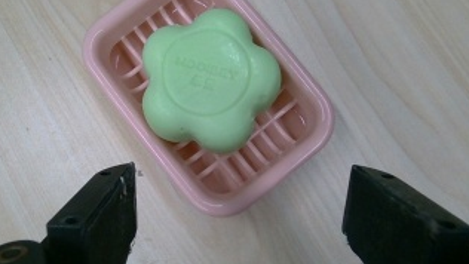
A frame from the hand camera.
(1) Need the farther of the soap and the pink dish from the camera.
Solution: The pink dish.
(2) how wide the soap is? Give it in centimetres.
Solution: 6 cm.
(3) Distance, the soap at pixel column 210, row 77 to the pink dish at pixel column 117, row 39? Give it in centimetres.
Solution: 6 cm.
